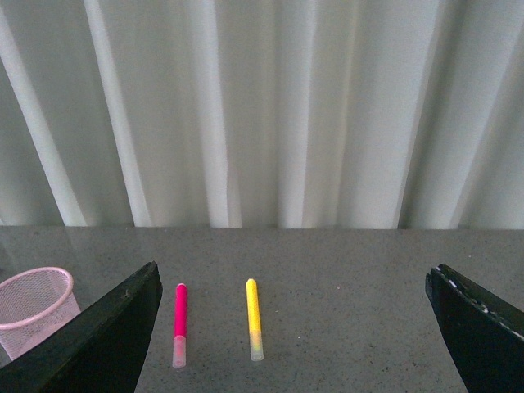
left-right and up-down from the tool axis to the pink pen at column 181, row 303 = left 4.8 in / down 11.2 in
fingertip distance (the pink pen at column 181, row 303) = 15.7 in
